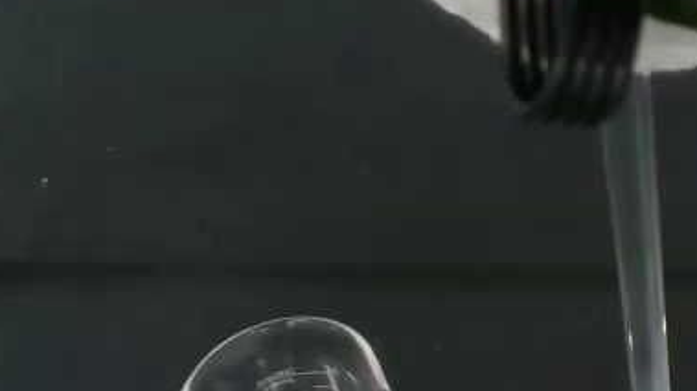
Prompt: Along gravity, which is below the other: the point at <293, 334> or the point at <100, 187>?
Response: the point at <100, 187>

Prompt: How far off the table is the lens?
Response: 14.9 inches

